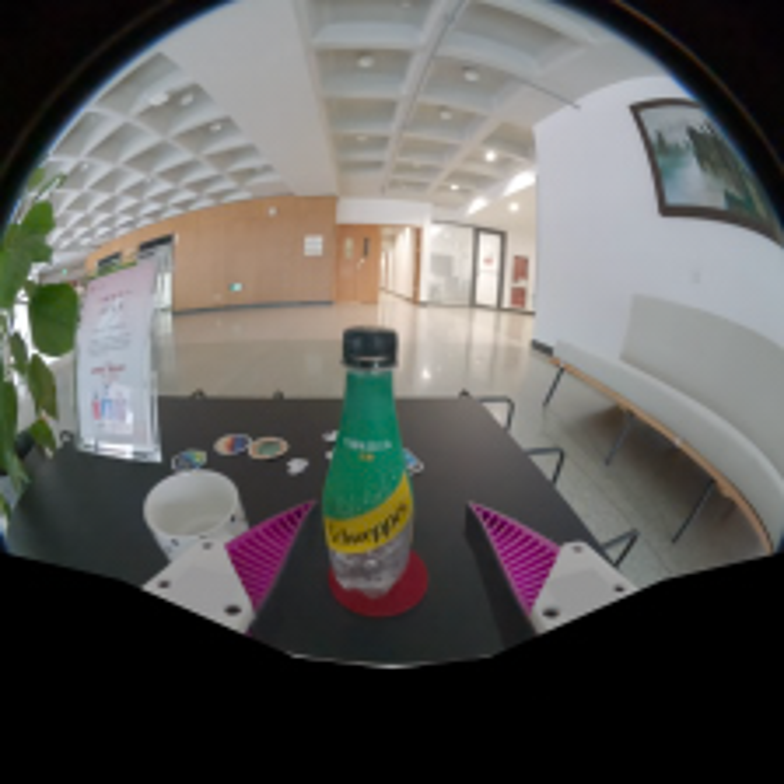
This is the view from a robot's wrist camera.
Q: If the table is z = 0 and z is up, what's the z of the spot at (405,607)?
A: 0.0 cm.
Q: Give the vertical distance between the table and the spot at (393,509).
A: 11.1 cm.
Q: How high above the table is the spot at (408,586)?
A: 0.0 cm.
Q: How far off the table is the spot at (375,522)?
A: 10.5 cm.
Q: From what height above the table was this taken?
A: 23.6 cm.
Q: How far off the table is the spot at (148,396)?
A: 9.6 cm.
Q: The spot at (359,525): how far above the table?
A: 10.2 cm.
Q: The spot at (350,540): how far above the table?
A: 8.6 cm.
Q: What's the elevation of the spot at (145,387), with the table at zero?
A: 10.9 cm.
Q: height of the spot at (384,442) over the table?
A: 15.3 cm.
